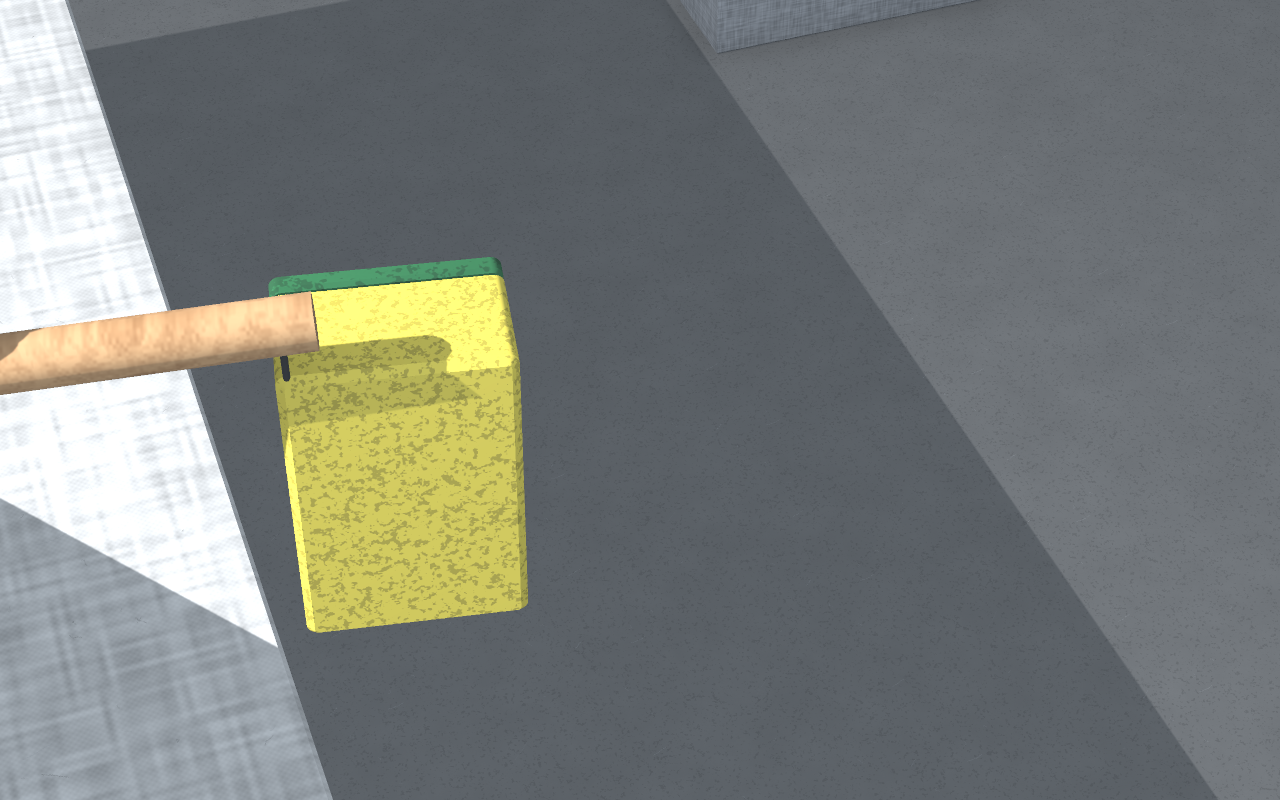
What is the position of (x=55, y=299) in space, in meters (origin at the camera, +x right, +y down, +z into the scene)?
(-0.288, -0.050, 1.123)

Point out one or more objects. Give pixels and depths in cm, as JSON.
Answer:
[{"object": "sponge", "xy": [406, 446], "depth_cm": 54.0}]

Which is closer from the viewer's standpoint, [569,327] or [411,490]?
[411,490]

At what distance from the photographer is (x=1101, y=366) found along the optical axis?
2216 millimetres

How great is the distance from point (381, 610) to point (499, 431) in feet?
0.215

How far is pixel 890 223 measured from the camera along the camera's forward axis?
2.384 metres

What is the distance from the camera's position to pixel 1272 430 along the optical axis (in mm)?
2149

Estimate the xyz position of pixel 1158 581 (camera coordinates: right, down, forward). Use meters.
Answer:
(0.456, 0.160, 2.004)

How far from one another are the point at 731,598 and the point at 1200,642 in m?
0.403

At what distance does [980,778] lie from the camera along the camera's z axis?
1.842m

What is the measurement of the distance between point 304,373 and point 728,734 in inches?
54.68

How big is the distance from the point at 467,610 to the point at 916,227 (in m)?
1.843

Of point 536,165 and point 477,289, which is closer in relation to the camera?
point 477,289

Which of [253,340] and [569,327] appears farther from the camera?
[569,327]

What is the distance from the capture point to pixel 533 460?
2.117 metres

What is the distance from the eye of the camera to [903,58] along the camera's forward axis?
2.612 metres

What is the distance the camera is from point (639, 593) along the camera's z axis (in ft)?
6.535

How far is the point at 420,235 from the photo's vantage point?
7.767 feet
